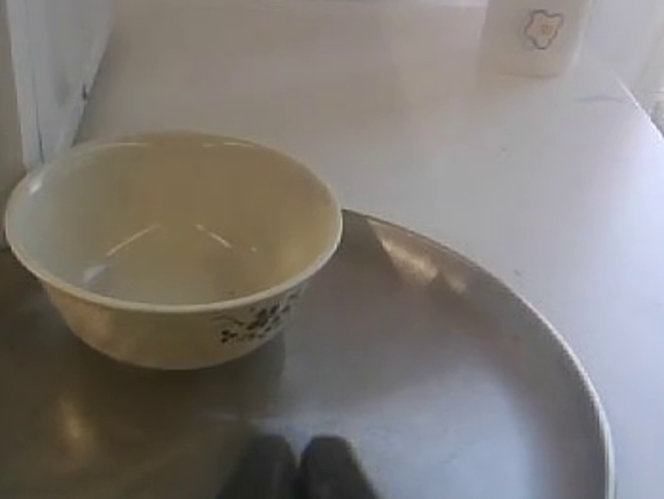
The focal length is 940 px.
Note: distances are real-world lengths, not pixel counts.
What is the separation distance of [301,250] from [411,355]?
0.060 metres

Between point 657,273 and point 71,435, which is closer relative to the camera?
point 71,435

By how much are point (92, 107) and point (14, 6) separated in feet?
0.629

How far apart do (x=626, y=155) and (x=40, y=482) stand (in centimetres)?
38.9

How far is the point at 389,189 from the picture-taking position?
1.609ft

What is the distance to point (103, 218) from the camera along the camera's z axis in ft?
1.268

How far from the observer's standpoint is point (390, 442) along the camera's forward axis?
329 millimetres

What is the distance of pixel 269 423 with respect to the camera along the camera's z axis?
331mm

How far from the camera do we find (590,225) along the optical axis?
480 millimetres

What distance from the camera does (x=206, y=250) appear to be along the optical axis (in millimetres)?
400

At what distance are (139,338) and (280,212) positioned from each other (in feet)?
0.310

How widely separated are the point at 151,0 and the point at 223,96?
16.7cm

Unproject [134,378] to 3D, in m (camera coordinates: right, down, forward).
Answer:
(-0.073, 0.047, 0.342)

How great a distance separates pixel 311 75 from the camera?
0.605m

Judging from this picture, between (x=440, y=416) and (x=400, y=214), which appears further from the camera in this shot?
(x=400, y=214)

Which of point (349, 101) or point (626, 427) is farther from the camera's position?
point (349, 101)

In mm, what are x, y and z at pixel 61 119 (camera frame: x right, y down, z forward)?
(-130, -63, 446)

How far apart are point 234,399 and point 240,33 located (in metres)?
0.375

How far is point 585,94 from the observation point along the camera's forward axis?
0.621 metres

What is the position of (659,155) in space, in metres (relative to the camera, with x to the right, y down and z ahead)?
(0.189, -0.054, 0.556)

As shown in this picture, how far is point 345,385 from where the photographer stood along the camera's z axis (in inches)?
13.81
